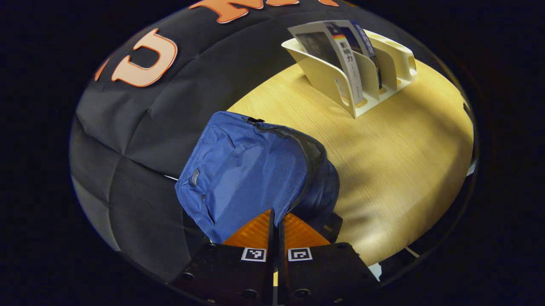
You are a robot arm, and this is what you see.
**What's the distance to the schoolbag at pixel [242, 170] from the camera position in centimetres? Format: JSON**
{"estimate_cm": 24.9}

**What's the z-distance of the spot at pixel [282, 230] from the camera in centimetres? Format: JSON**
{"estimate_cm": 9.6}

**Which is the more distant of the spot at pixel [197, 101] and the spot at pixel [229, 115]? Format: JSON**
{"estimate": "spot at pixel [197, 101]"}

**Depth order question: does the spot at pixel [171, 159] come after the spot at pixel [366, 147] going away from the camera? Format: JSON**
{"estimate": true}

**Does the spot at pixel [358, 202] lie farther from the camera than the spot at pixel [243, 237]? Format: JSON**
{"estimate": true}

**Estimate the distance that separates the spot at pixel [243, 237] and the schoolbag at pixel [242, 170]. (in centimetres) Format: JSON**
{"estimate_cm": 17.3}

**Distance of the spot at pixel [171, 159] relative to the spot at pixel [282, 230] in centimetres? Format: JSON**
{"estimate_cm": 75.8}

